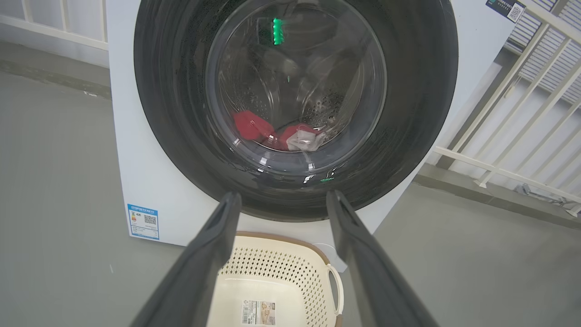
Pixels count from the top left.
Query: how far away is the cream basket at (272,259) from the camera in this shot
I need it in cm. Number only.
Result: 58.8
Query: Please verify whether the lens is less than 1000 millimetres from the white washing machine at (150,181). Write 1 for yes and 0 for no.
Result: 1
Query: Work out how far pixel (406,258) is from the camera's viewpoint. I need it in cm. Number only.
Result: 81.1
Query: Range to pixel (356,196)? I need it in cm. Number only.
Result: 43.3
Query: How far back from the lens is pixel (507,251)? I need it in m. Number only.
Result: 1.004
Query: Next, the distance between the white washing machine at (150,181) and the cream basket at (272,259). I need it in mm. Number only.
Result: 352
